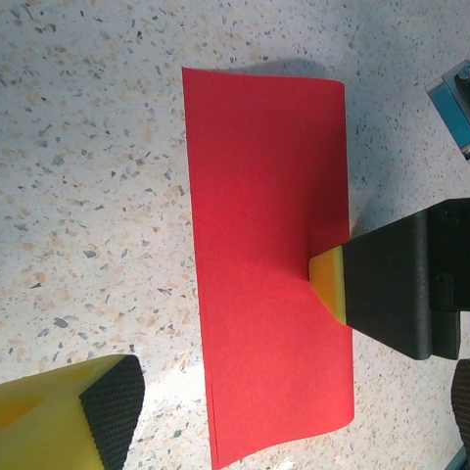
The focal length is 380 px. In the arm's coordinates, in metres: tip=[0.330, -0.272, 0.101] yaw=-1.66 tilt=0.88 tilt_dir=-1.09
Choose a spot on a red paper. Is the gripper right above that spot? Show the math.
Red paper: at (266, 136)
Spot straight below the gripper: (143, 310)
Error right in the picture ~ 0.062 m
Error up in the picture ~ 0.080 m
Picture right, in the arm's axes = (cos(yaw), sin(yaw)) = (cos(-1.66), sin(-1.66)) = (-0.089, -0.996)
Picture up, in the arm's axes = (-sin(yaw), cos(yaw)) = (0.996, -0.089)
Move = error right * picture right + error up * picture up = 0.062 * (-0.089, -0.996) + 0.080 * (0.996, -0.089) = (0.074, -0.069) m
Target = tip + move = (0.330, -0.272) + (0.074, -0.069) = (0.404, -0.341) m
Distance to move = sqrt(0.074**2 + (-0.069)**2) = 0.101 m
Lined up (within 0.02 m)? 0.101 >= 0.02, so no
